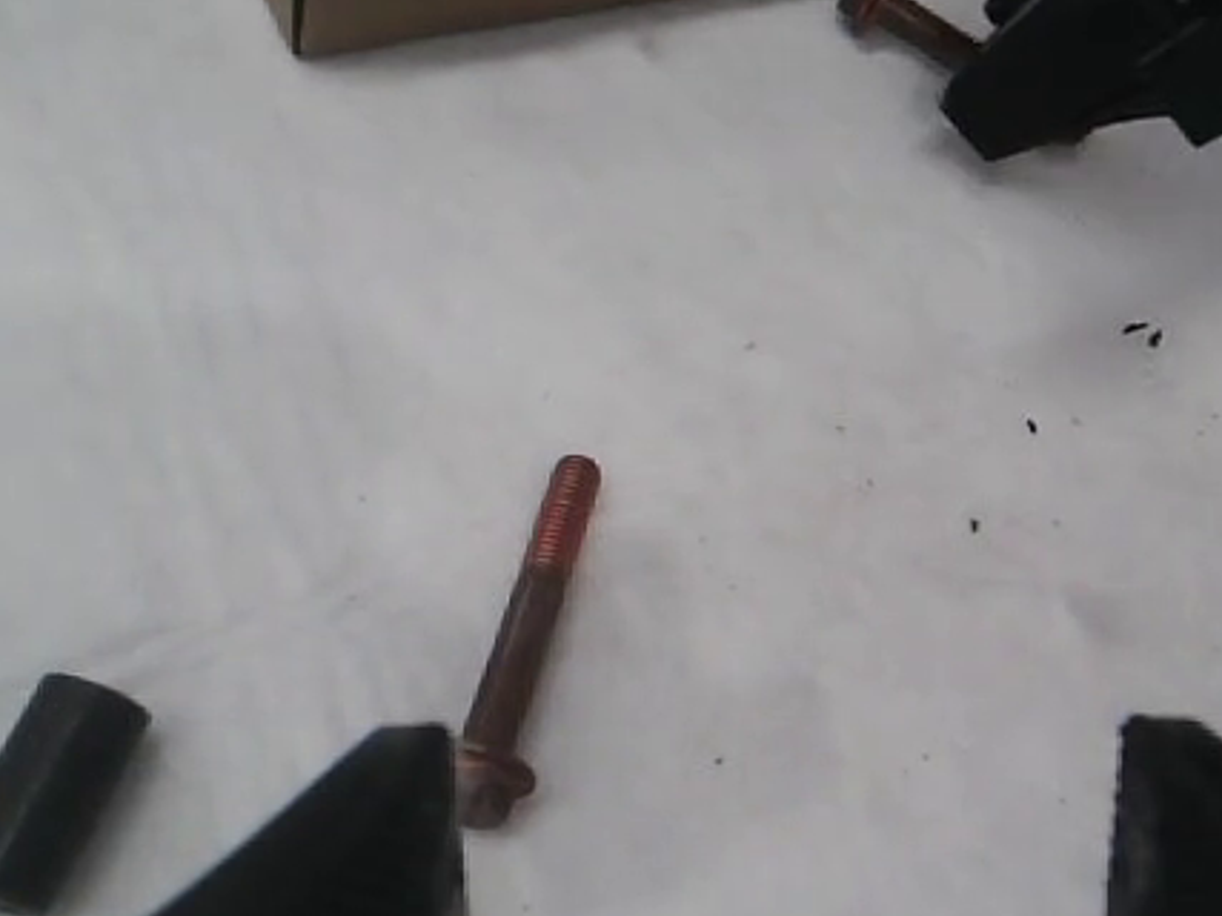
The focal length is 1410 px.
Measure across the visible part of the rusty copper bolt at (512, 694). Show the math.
Physical size ≈ 7.3 cm
Edge pixels: (484, 827), (562, 458)
Apparent size = √((562 − 484)² + (827 − 458)²) = 377 px
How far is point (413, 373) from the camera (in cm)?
28.4
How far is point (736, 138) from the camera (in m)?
0.339
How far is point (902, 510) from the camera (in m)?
0.308
